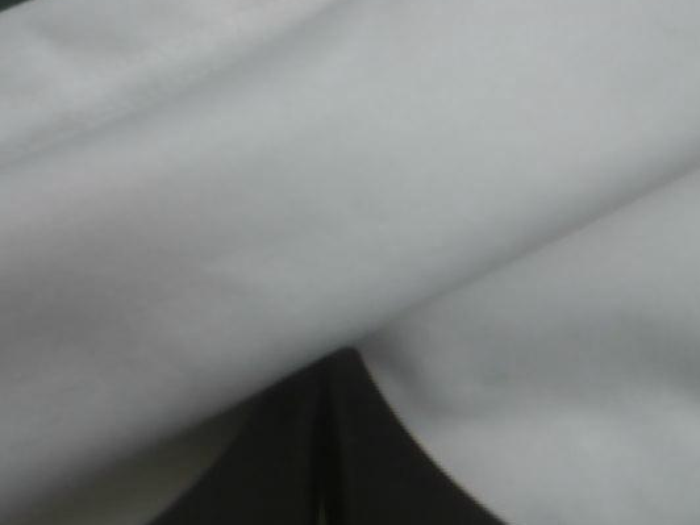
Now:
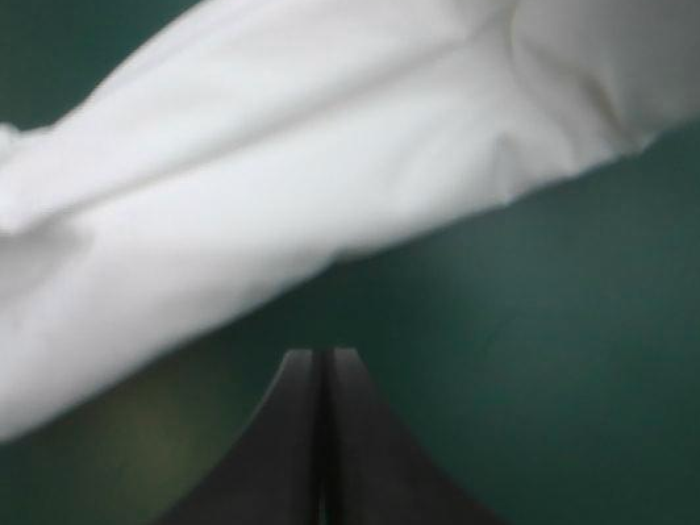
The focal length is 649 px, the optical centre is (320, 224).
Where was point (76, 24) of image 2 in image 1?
out of view
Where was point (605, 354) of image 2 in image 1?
out of view
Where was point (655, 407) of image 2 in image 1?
out of view
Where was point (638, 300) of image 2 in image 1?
out of view
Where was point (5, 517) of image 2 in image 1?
out of view
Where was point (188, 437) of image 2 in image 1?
out of view
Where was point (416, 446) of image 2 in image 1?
on the gripper
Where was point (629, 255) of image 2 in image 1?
out of view
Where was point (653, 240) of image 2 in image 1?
out of view
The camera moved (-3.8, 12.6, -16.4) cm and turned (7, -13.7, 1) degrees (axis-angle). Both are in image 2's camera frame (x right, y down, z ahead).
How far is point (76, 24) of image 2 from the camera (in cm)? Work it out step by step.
Same point in image 1: out of view, so can't triangulate
Depth ≈ 30.7 cm
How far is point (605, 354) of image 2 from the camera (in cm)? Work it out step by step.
Same point in image 1: out of view, so can't triangulate
Depth ≈ 28.0 cm
